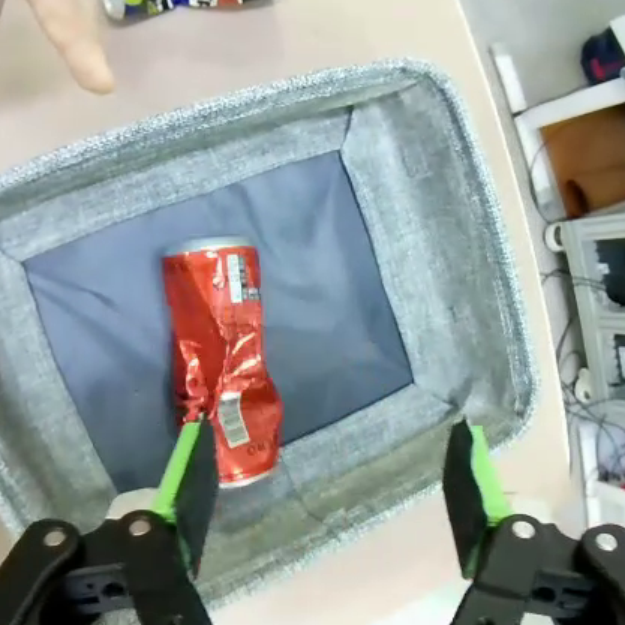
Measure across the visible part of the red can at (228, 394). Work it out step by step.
Physical size ≈ 12.7 cm
Opposite edges: (203, 241), (243, 485)
Size in pixels = √((243 − 203)² + (485 − 241)²) = 247 px
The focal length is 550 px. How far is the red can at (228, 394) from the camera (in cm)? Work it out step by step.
Distance = focal length × physical size / size in pixels = 550 × 12.7 / 247 = 28.3 cm
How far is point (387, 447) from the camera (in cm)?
34.3
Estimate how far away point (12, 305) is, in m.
0.266
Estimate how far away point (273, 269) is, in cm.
32.1
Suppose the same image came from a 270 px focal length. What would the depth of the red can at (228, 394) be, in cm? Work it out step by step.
Distance = focal length × physical size / size in pixels = 270 × 12.7 / 247 = 13.9 cm
